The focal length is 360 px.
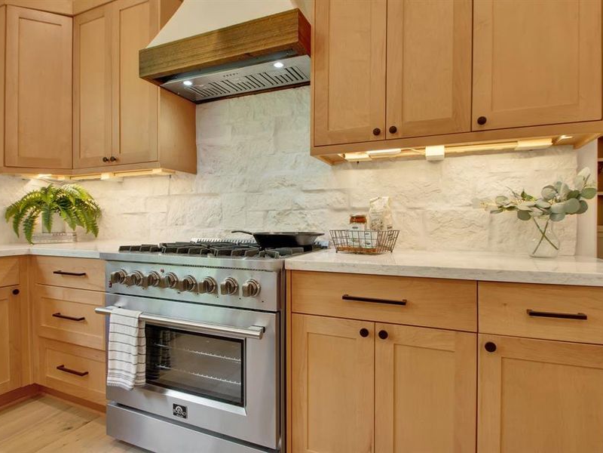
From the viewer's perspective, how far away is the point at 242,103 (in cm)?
227

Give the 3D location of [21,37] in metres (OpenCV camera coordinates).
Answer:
(-1.84, -1.24, 2.32)

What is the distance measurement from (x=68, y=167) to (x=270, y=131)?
55.9 inches

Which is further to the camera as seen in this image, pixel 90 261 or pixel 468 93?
pixel 90 261

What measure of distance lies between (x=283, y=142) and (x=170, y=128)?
0.70 meters

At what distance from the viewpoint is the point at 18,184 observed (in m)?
2.58

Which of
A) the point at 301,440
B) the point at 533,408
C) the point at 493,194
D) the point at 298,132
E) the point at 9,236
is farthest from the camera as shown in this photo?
the point at 9,236

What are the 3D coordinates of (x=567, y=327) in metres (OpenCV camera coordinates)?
(0.81, 0.31, 1.11)

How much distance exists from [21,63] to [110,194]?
0.98m

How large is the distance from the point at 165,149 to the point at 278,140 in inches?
27.0

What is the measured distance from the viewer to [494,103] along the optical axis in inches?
56.4

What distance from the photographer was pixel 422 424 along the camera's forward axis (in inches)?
50.1

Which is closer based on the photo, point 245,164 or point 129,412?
point 129,412

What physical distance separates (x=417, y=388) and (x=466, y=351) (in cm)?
22

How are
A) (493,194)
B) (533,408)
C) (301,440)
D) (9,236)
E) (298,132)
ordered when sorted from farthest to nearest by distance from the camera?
(9,236), (298,132), (493,194), (301,440), (533,408)

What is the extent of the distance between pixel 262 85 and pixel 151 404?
176cm

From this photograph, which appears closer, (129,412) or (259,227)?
(129,412)

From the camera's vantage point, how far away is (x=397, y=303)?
1.28 metres

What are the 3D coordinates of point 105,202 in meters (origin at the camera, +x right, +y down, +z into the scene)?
(-1.50, -0.18, 2.70)

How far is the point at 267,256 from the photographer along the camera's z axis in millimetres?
1492

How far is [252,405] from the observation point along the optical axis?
4.72 ft

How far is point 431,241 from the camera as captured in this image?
1.86 meters

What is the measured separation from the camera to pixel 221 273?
1480mm
